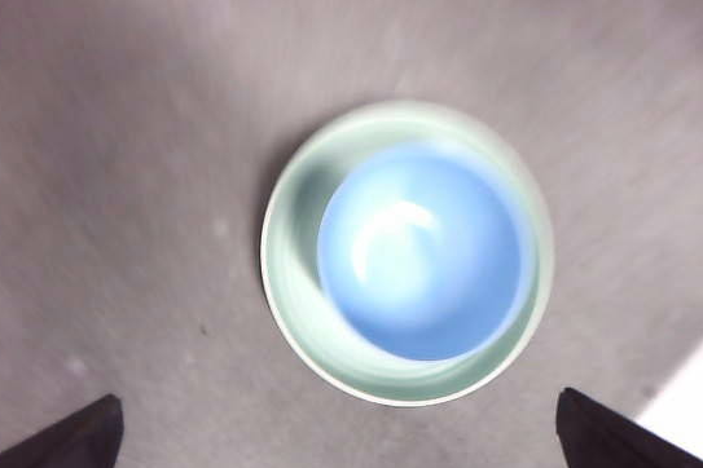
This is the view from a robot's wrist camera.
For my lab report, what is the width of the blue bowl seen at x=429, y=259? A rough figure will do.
137 mm
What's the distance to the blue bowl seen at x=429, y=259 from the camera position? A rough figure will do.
418 mm
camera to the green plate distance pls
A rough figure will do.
400 mm
